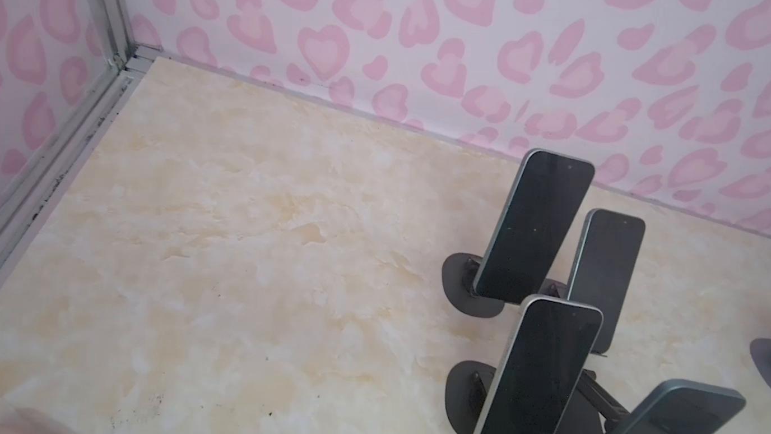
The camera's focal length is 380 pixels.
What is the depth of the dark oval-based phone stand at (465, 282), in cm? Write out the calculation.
Real size ≈ 8.4 cm
Edge pixels: (450, 255), (485, 318)
Apparent size = sqrt((485 - 450)^2 + (318 - 255)^2) = 72 px
Depth = focal length * real size / apparent size = 380 * 8.4 / 72 = 44.3 cm
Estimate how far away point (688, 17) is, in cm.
44.7
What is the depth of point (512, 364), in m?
0.31
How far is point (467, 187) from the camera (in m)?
0.55
